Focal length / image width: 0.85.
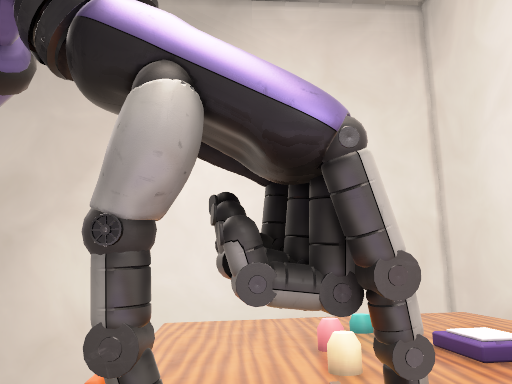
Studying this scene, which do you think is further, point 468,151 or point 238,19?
point 238,19

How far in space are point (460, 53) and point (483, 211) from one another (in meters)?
0.85

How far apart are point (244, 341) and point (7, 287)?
197.9 centimetres

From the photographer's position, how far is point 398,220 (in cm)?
250.8

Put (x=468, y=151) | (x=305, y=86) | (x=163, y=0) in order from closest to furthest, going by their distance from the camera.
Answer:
(x=305, y=86) < (x=468, y=151) < (x=163, y=0)

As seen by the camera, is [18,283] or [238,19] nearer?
[18,283]

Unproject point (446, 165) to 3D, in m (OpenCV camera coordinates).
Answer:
(1.076, -0.150, 2.481)

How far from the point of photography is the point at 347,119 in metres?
0.24

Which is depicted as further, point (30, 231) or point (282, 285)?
point (30, 231)

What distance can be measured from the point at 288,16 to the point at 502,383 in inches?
100.37

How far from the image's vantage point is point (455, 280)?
7.874 feet

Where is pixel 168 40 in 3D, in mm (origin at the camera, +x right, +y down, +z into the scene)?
(-48, -83, 240)

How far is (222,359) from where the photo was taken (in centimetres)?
60.8

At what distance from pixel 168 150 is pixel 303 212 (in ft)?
0.38

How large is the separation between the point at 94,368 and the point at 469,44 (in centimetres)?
248.6

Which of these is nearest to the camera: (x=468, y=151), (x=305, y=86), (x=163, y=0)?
(x=305, y=86)

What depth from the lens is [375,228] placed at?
9.22 inches

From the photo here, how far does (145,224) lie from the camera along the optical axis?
0.771 ft

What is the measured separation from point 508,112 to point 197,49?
82.09 inches

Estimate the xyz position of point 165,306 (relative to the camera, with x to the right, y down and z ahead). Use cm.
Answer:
(-47.7, 60.3, 231.4)

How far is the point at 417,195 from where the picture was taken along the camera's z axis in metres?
2.54

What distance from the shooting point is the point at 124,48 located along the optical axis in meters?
0.24

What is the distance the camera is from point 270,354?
634 millimetres
